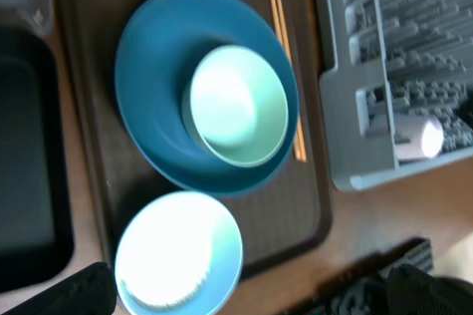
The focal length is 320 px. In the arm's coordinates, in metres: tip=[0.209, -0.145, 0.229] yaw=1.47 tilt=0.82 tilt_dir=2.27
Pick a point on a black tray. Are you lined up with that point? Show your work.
Black tray: pixel (2, 241)
Going straight down, the gripper lands at: (90, 224)
Error right in the picture ≈ -0.062 m
Error up in the picture ≈ -0.010 m
Picture right, in the arm's axes = (cos(yaw), sin(yaw)) = (cos(1.47), sin(1.47)) = (0.101, 0.995)
Picture up, in the arm's axes = (-sin(yaw), cos(yaw)) = (-0.995, 0.101)
Move = error right × picture right + error up × picture up = -0.062 × (0.101, 0.995) + (-0.010) × (-0.995, 0.101) = (0.004, -0.063) m
New position = tip + move = (0.209, -0.145) + (0.004, -0.063) = (0.213, -0.208) m
Length of the move = √(0.004² + (-0.063)²) = 0.063 m
Lined up (within 0.02 m)? 0.063 ≥ 0.02, so no
